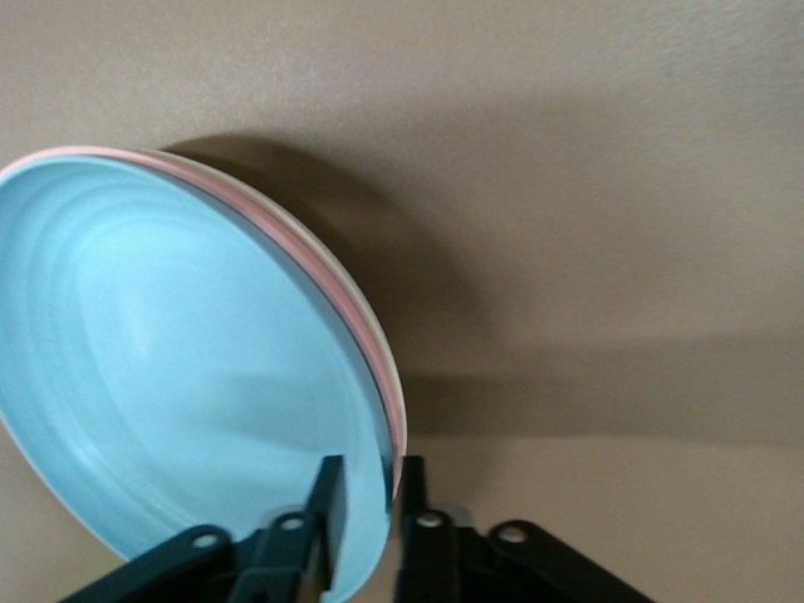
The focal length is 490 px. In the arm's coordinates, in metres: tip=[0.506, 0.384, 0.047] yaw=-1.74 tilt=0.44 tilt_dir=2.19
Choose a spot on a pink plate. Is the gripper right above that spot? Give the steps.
Pink plate: at (358, 320)
Where the gripper would land: (386, 454)
Offset right in the picture ≈ -0.005 m
Offset up in the picture ≈ 0.057 m
Picture right, in the arm's axes = (cos(yaw), sin(yaw)) = (cos(-1.74), sin(-1.74)) = (-0.168, -0.986)
Picture up, in the arm's axes = (-sin(yaw), cos(yaw)) = (0.986, -0.168)
Move = offset right × picture right + offset up × picture up = -0.005 × (-0.168, -0.986) + 0.057 × (0.986, -0.168) = (0.057, -0.005) m
Goal = tip + move = (0.506, 0.384) + (0.057, -0.005) = (0.563, 0.379) m
Distance to move = √(0.057² + (-0.005)²) = 0.057 m
Lined up (within 0.02 m)? 0.057 ≥ 0.02, so no
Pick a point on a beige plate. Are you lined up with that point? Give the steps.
Beige plate: at (338, 270)
Where the gripper would land: (386, 454)
Offset right in the picture ≈ -0.013 m
Offset up in the picture ≈ 0.070 m
Picture right, in the arm's axes = (cos(yaw), sin(yaw)) = (cos(-1.74), sin(-1.74)) = (-0.168, -0.986)
Picture up, in the arm's axes = (-sin(yaw), cos(yaw)) = (0.986, -0.168)
Move = offset right × picture right + offset up × picture up = -0.013 × (-0.168, -0.986) + 0.070 × (0.986, -0.168) = (0.071, 0.001) m
Goal = tip + move = (0.506, 0.384) + (0.071, 0.001) = (0.577, 0.385) m
Distance to move = √(0.071² + 0.001²) = 0.071 m
Lined up (within 0.02 m)? 0.071 ≥ 0.02, so no
